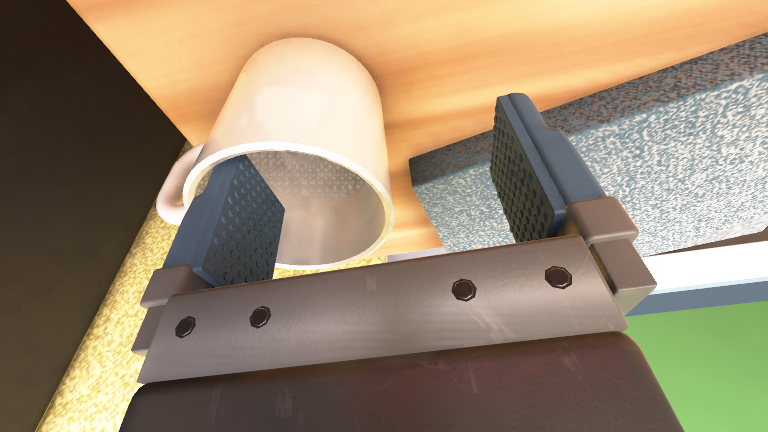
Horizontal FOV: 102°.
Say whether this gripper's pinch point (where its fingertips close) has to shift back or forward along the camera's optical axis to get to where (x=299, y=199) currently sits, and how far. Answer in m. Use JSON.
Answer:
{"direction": "forward", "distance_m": 0.072}

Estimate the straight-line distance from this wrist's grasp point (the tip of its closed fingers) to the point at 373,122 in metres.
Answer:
0.030

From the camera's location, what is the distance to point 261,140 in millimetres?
108

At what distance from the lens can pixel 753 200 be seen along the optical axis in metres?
0.249

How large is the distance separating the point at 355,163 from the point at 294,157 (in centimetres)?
11.8

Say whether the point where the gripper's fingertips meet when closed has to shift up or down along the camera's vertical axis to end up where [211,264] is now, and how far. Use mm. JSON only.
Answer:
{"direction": "down", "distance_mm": 37}

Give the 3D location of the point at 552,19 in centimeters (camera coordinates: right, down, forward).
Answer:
(8.8, -10.3, 16.5)

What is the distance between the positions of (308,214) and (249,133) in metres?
0.089

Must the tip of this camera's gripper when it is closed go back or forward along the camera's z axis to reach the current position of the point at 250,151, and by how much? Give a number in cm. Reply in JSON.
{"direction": "back", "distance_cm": 2.0}

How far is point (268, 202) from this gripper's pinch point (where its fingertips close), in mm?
48

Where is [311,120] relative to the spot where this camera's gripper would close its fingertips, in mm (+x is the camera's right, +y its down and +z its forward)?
(-23, -14, -10)

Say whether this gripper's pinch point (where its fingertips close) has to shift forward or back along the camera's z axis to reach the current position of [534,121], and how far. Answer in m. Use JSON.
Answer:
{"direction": "back", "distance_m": 0.033}

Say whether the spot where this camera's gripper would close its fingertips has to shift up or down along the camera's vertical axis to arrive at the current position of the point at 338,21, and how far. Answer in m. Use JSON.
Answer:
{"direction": "up", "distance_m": 0.077}

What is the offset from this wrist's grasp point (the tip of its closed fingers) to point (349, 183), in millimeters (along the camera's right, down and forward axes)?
(-18, 1, 75)

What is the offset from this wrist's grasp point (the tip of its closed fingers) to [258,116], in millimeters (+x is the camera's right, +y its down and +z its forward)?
(-43, -15, -11)

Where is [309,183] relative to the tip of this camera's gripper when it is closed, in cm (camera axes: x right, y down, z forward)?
(-4.6, 0.1, 8.2)

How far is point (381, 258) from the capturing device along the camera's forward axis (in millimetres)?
536

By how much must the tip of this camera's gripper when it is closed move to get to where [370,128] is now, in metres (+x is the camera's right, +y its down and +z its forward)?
(-0.002, -0.017, 0.013)

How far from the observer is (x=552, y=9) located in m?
0.161

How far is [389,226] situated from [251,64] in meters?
0.105
